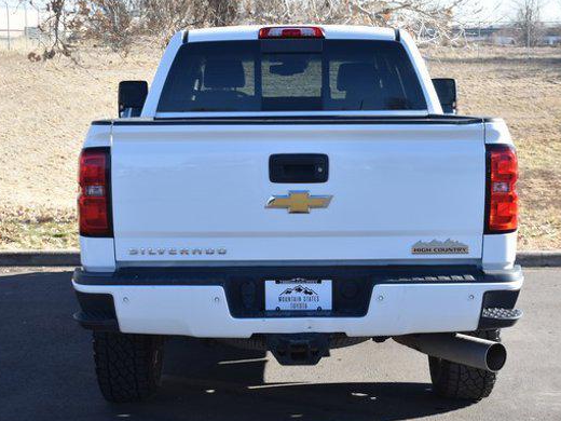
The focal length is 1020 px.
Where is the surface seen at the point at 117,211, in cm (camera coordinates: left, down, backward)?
(77, 0, -482)

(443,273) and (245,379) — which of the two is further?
(245,379)

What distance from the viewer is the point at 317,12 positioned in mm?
13051

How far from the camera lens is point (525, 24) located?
174ft

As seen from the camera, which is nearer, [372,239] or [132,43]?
[372,239]

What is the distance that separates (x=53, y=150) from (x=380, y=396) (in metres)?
18.4

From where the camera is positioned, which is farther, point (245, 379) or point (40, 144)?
point (40, 144)

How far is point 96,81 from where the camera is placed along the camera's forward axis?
105 feet

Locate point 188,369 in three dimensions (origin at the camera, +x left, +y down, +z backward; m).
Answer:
(0.60, 1.04, -6.65)

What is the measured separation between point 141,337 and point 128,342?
0.24 feet

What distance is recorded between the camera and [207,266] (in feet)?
16.0

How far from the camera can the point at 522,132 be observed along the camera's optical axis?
25.7 m

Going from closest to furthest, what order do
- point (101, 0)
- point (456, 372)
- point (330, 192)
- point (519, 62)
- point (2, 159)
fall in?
1. point (330, 192)
2. point (456, 372)
3. point (101, 0)
4. point (2, 159)
5. point (519, 62)

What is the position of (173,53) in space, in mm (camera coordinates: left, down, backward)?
(687, -1005, -6546)

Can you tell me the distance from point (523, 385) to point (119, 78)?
28.3 m

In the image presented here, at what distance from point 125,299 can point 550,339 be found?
12.3 ft

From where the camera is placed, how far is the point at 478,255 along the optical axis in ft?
15.9

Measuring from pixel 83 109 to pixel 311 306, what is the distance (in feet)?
78.2

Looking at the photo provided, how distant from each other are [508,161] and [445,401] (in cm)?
168

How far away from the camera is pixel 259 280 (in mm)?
4861

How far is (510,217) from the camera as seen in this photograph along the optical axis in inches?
191

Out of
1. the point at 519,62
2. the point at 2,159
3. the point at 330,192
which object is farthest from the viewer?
the point at 519,62

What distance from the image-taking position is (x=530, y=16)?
188ft
